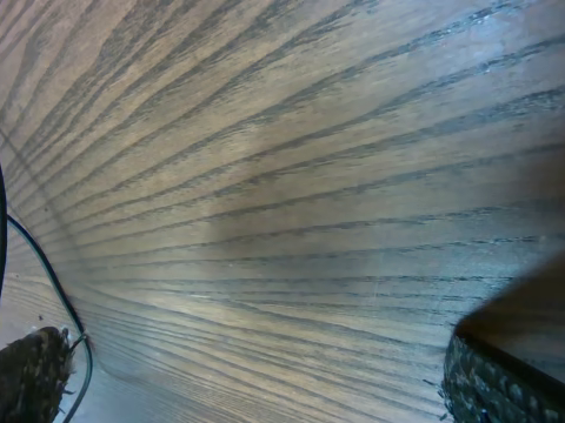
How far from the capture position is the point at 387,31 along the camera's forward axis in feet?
0.247

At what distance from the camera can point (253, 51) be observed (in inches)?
3.68

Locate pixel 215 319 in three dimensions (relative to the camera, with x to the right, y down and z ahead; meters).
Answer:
(-0.028, 0.045, 0.158)

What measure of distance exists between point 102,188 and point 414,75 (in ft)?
0.453

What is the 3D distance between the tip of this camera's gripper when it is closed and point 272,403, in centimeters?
8.2

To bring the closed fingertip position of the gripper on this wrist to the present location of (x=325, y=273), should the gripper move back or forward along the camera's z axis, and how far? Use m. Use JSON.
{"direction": "forward", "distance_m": 0.018}

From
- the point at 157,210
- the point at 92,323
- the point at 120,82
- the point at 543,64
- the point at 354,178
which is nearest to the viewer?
the point at 543,64

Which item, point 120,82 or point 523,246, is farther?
point 120,82

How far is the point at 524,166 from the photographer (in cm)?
7.3

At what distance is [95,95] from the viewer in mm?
137

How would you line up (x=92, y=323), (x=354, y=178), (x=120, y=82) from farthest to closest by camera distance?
(x=92, y=323) → (x=120, y=82) → (x=354, y=178)

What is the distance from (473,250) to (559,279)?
1.6 cm

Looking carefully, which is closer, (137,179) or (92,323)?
(137,179)

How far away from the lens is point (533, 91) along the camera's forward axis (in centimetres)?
6.7

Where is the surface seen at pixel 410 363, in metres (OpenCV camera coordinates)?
(0.036, 0.043, 0.110)

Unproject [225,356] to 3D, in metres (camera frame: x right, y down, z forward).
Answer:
(-0.025, 0.064, 0.167)

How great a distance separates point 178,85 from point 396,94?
65 mm

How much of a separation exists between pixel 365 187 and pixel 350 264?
0.96 inches

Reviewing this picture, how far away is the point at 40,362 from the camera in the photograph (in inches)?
3.10

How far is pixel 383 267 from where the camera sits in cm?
10.0

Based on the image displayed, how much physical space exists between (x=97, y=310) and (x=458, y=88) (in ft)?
0.774

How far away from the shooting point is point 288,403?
0.155 metres

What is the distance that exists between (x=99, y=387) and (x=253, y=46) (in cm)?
32.4

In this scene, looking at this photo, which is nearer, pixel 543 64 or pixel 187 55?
pixel 543 64

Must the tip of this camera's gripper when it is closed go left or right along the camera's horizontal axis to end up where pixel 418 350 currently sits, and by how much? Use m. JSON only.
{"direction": "right", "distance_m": 0.042}

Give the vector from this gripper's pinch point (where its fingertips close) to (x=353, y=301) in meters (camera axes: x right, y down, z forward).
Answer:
(0.026, -0.008, 0.017)

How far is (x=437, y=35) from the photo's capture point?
71 mm
